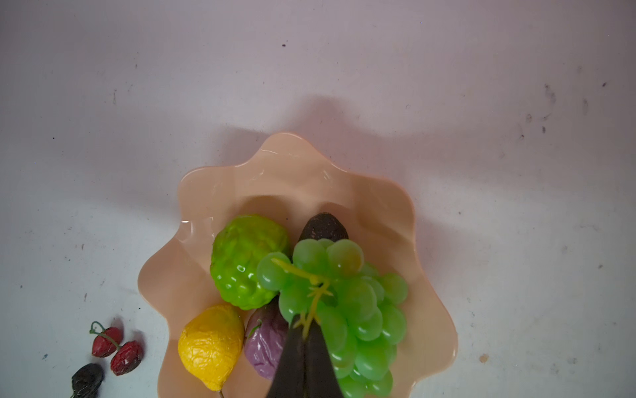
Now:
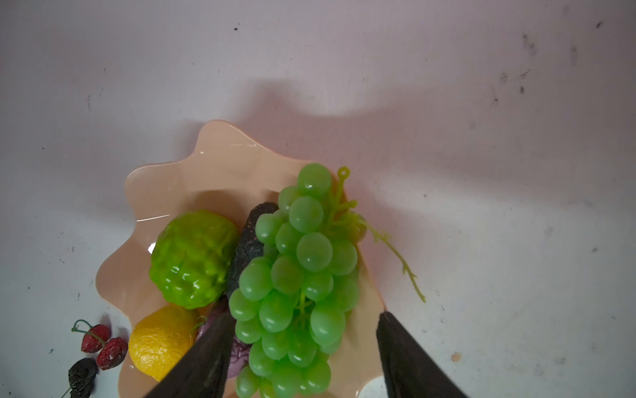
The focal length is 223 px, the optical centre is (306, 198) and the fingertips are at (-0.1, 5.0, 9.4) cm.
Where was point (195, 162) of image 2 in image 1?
[250, 168]
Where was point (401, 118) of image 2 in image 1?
[440, 143]
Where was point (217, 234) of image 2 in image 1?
[277, 237]
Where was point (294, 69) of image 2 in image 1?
[342, 89]
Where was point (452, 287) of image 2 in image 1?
[482, 295]
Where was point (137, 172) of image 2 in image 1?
[194, 173]
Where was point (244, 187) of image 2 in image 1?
[294, 195]
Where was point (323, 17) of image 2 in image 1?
[370, 46]
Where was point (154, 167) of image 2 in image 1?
[210, 170]
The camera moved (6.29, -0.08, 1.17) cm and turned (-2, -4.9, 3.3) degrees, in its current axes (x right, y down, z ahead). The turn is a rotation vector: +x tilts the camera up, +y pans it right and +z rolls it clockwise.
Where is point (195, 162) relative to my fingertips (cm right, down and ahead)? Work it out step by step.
In image 1: (250, 168)
Lens distortion: small
Without the rotation = (250, 168) rotated by (2, 4.9, -3.3) degrees = (268, 163)
Parallax in x = 268 - 195 = 73 px
Pixels from centre = 268 - 306 = -38 px
Depth = (focal length * move right - pixels from centre * move ahead) / parallax = (223 * 6.29 - (-38) * 1.17) / 73 = (1402.67 - (-44.46)) / 73 = 1447.13 / 73 = 19.8 cm
Right of the camera ~ -9.7 cm
Down from the camera ~ -3.0 cm
Offset = (right, down, depth) - fingertips = (-9.7, -3.0, 19.8) - (-0.1, 5.0, 9.4) = (-9.6, -8.0, 10.4) cm
Would the fingertips close on that exact spot? no
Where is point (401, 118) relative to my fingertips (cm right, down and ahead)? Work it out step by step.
In image 1: (440, 143)
Lens distortion: small
Without the rotation = (440, 143) rotated by (2, 4.9, -3.3) degrees = (465, 122)
Parallax in x = 465 - 401 = 64 px
Pixels from centre = 465 - 306 = 159 px
Depth = (focal length * move right - pixels from centre * move ahead) / parallax = (223 * 6.29 - 159 * 1.17) / 64 = (1402.67 - 186.03) / 64 = 1216.64 / 64 = 19.0 cm
Right of the camera ~ 8.1 cm
Down from the camera ~ -6.3 cm
Offset = (right, down, depth) - fingertips = (8.1, -6.3, 19.0) - (-0.1, 5.0, 9.4) = (8.2, -11.3, 9.6) cm
Would the fingertips close on that exact spot? no
